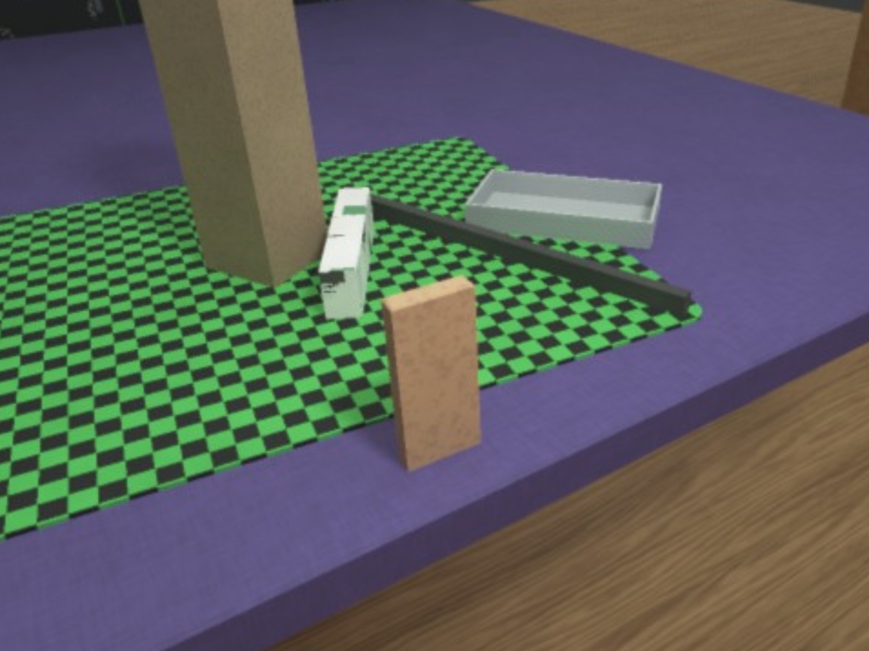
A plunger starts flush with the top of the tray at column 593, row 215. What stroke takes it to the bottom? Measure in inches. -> 0.6 in
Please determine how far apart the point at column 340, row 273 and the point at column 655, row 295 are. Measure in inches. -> 6.8 in
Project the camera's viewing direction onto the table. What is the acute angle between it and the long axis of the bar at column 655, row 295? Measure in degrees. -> 48°
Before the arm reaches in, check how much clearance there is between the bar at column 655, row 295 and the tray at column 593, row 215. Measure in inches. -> 0.4 in
